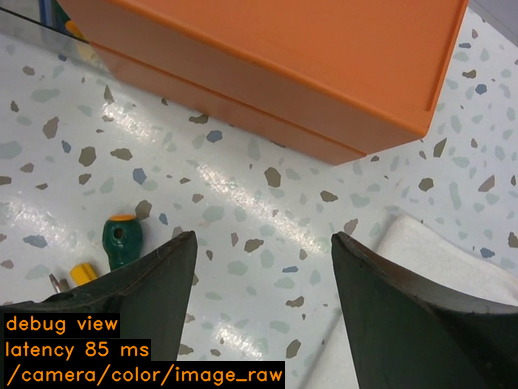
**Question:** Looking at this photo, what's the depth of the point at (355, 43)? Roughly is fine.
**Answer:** Somewhere near 186 mm.

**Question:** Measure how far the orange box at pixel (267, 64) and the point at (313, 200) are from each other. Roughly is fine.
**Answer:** It's about 180 mm.

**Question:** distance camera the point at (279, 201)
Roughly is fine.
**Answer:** Maybe 325 mm.

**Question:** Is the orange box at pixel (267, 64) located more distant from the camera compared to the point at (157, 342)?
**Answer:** Yes

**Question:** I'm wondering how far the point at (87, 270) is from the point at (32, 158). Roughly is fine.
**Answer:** Best guess: 115 mm.

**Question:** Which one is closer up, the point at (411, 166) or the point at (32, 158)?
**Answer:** The point at (32, 158) is nearer the lens.

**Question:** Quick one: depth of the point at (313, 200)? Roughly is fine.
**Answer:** Close to 331 mm.

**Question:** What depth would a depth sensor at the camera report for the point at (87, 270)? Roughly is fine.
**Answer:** It's roughly 279 mm from the lens.

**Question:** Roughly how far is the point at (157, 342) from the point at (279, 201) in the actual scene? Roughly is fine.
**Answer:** About 237 mm apart.

